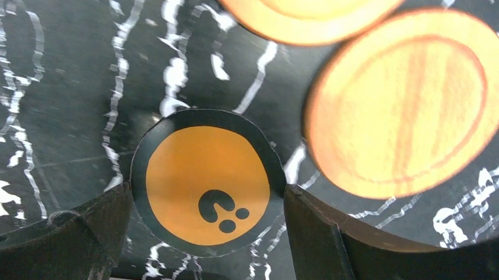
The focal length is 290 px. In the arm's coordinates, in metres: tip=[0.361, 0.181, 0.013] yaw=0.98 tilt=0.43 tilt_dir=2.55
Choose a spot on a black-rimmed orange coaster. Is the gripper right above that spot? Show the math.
Black-rimmed orange coaster: pixel (207, 183)
Spot straight below the gripper: (206, 190)
Offset right in the image ≈ 0.001 m
Offset up in the image ≈ 0.004 m
Image right, in the arm's axes = (cos(yaw), sin(yaw)) = (cos(0.98), sin(0.98)) = (0.557, 0.830)
Image up, in the arm's axes = (-sin(yaw), cos(yaw)) = (-0.830, 0.557)
Move = offset right × image right + offset up × image up = 0.001 × (0.557, 0.830) + 0.004 × (-0.830, 0.557) = (-0.003, 0.003) m
New position = tip + move = (0.361, 0.181) + (-0.003, 0.003) = (0.358, 0.184) m
Distance to move = √((-0.003)² + 0.003²) = 0.004 m
Lined up (within 0.02 m)? 0.004 < 0.02, so yes
